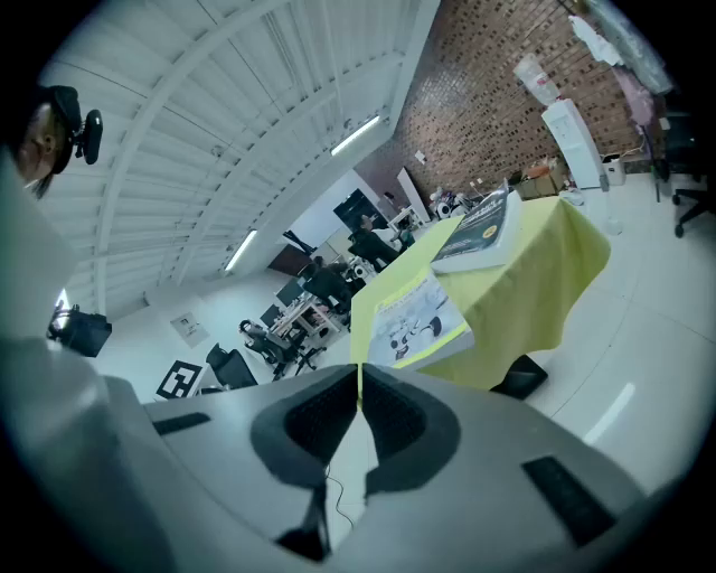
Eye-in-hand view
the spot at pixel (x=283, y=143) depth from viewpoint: 2.2 m.
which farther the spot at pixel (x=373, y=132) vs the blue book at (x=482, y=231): The spot at pixel (x=373, y=132).
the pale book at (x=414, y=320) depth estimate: 0.3 m.
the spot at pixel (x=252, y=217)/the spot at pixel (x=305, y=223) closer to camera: The spot at pixel (x=252, y=217).
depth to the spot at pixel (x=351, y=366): 0.1 m.
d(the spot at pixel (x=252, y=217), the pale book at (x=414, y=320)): 4.3 m.
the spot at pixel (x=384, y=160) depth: 4.9 m.
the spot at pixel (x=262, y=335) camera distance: 2.4 m.
